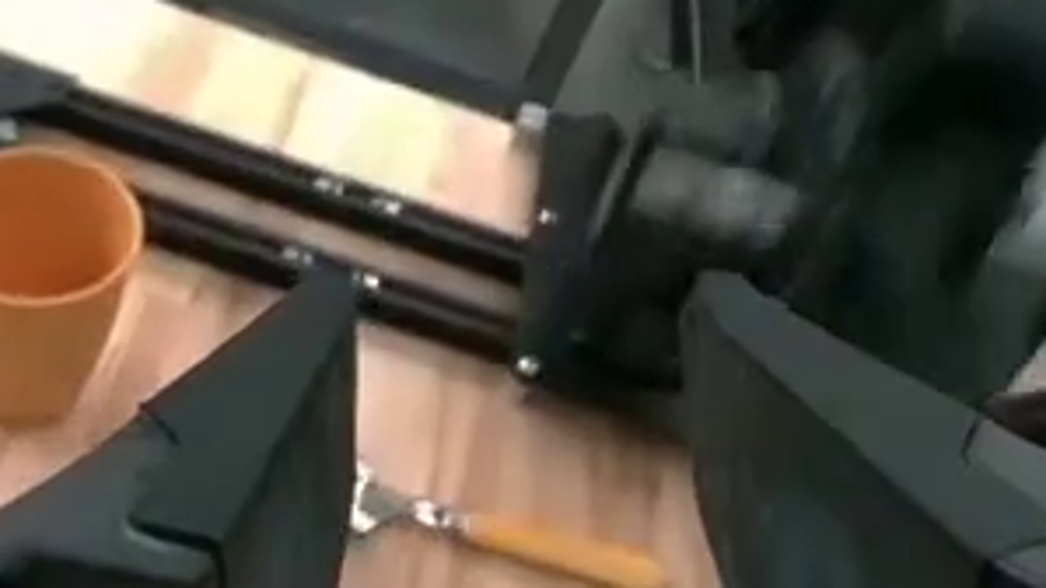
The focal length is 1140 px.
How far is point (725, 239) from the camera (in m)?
0.51
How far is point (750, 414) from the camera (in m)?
0.09
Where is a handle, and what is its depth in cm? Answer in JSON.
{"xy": [592, 561], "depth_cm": 51.5}
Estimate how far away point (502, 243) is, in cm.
62.7
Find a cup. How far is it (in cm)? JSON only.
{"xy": [33, 215], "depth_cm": 47.2}
